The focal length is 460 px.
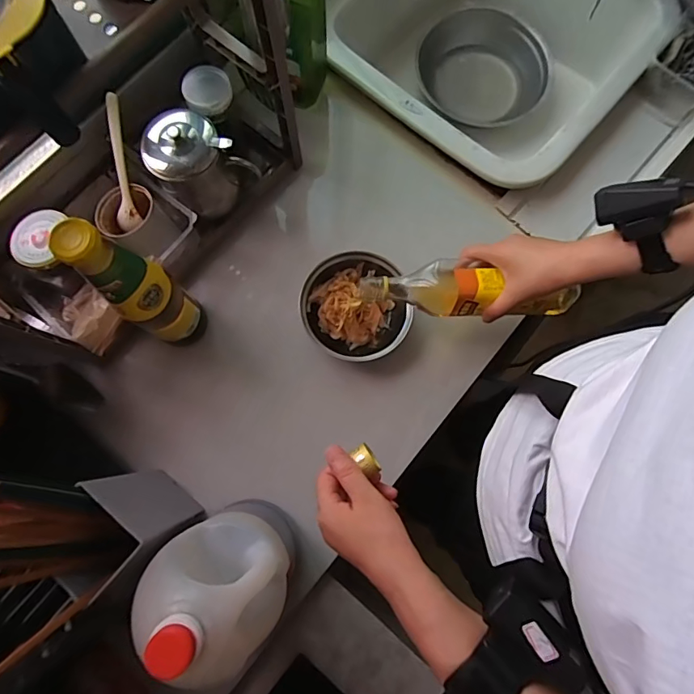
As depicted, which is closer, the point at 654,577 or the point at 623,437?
the point at 654,577

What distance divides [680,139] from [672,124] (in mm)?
27

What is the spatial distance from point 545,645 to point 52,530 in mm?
387

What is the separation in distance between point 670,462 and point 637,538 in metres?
0.036

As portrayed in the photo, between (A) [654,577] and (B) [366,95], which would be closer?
(A) [654,577]

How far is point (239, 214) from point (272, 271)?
9.1 cm

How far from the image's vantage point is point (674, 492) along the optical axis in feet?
0.638

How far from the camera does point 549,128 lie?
81.8 cm

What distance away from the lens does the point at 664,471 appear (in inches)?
7.98

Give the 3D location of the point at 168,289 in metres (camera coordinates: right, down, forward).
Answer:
(-0.187, -0.060, 0.480)

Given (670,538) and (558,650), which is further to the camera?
(558,650)

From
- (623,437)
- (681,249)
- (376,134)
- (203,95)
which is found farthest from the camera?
(376,134)

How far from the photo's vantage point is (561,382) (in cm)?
37.7

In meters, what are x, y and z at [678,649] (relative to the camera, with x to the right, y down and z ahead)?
(0.123, 0.113, 0.170)

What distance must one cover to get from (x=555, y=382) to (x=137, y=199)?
536 millimetres

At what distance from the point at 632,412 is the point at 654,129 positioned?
682 millimetres

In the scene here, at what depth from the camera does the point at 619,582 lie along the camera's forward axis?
20.0cm

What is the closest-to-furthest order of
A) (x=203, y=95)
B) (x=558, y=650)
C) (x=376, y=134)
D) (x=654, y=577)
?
(x=654, y=577), (x=558, y=650), (x=203, y=95), (x=376, y=134)

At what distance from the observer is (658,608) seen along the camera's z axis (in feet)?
0.591

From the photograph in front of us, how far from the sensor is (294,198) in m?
0.683

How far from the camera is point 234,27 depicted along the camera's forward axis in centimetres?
62.3

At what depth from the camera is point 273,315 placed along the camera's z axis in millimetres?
669

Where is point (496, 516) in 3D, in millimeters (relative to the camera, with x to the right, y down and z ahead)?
(126, 143, 387)
